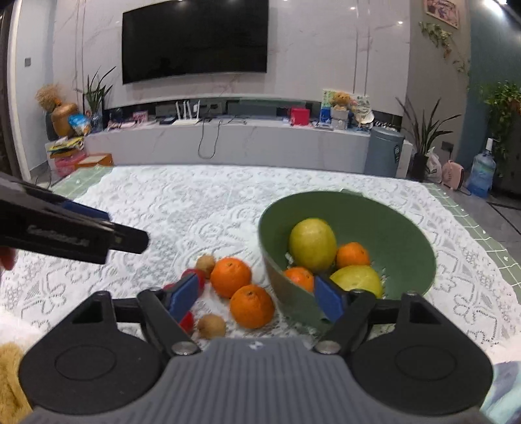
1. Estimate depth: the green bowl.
0.261 metres
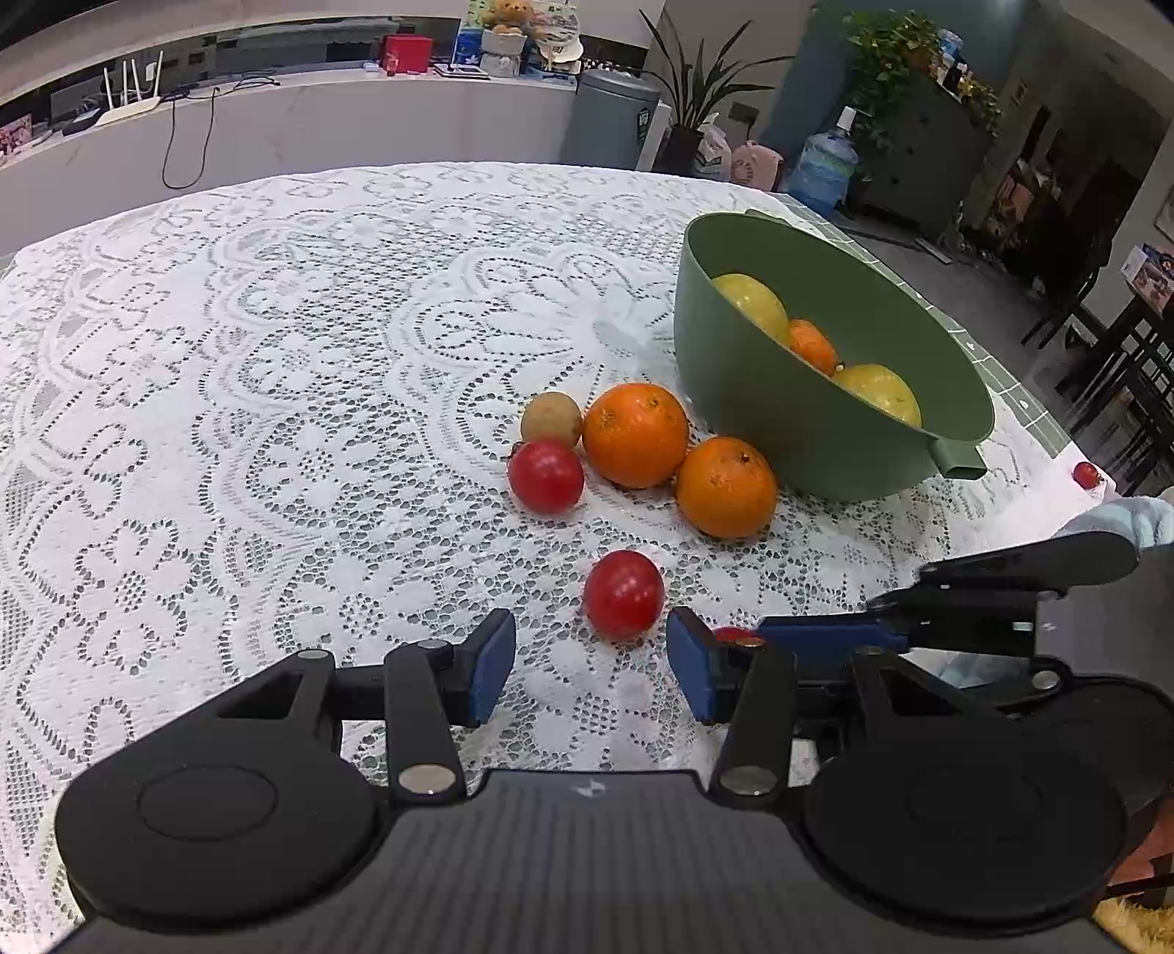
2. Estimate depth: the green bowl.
0.215 metres
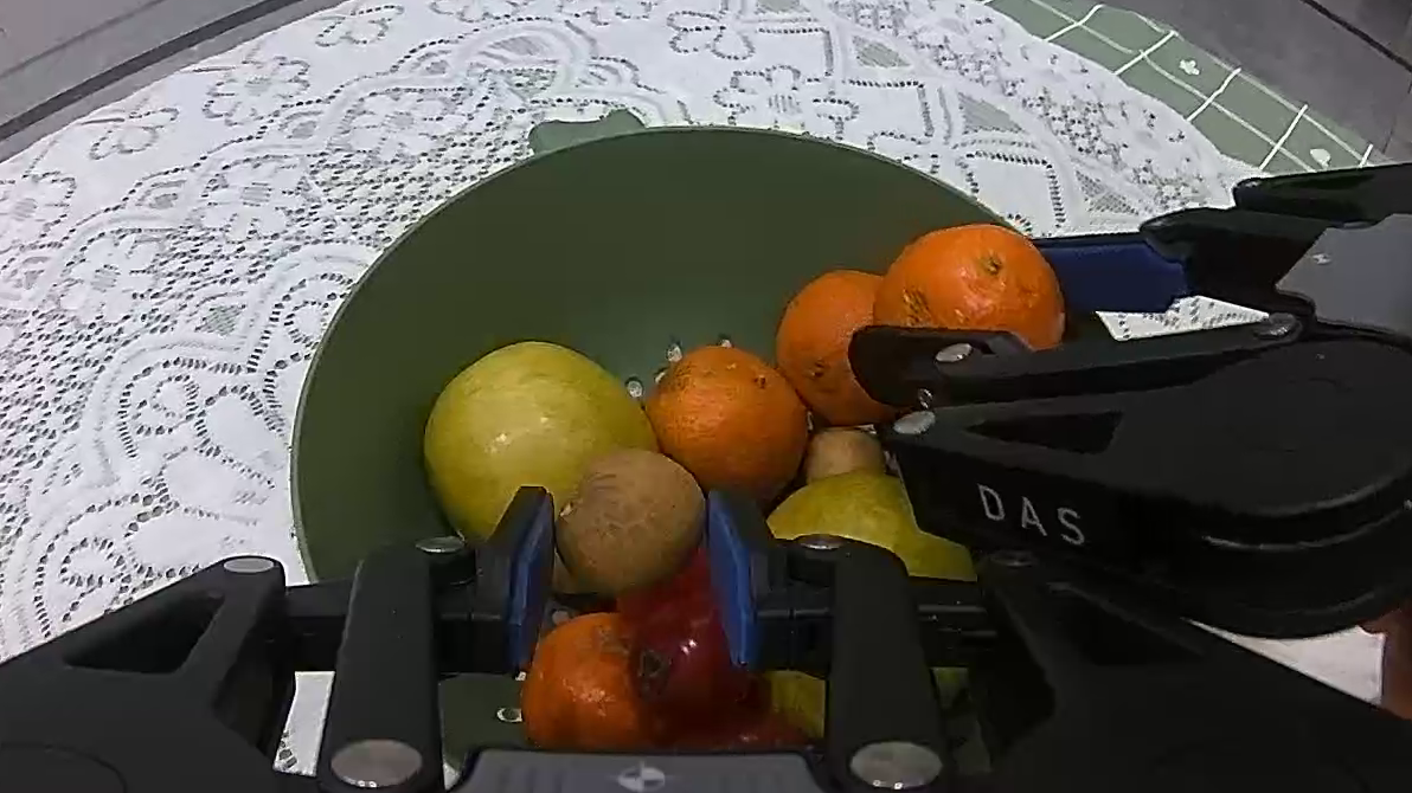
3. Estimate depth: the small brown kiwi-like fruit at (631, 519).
0.144 metres
